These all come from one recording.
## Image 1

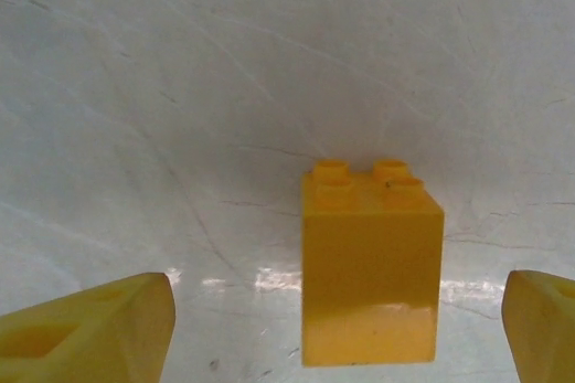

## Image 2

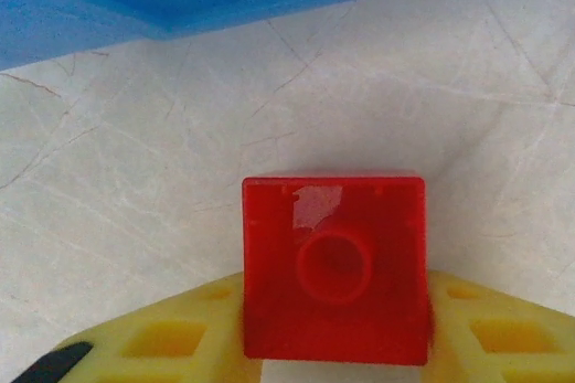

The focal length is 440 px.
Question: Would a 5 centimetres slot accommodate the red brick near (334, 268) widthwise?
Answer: yes

